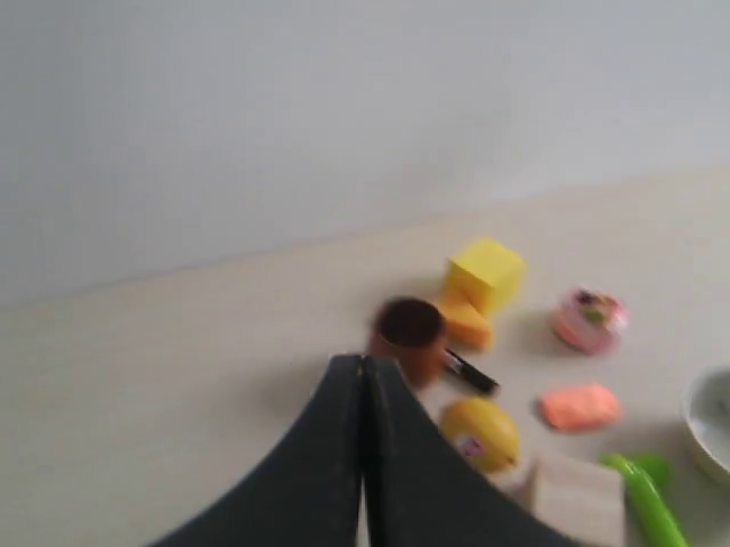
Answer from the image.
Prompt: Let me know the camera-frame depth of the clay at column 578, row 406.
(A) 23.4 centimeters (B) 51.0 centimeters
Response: (B)

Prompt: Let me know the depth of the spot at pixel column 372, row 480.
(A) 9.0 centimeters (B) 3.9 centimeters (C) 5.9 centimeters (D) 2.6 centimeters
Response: (A)

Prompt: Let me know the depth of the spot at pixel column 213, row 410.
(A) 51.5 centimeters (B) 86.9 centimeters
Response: (A)

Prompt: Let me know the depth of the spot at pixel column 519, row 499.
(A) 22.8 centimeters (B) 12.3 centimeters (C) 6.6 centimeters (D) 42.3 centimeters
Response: (D)

